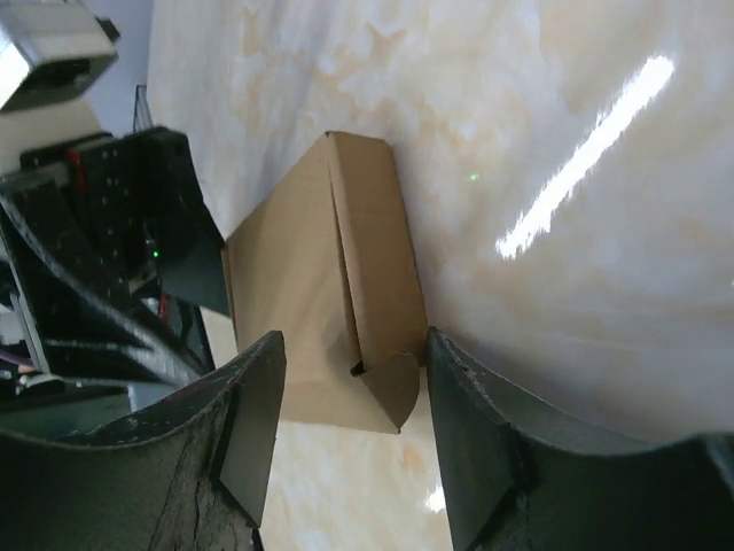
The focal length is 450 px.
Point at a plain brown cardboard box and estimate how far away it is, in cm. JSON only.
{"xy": [319, 264], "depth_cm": 15.7}
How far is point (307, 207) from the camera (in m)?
0.162
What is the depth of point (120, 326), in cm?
20.1
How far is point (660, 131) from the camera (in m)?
0.091
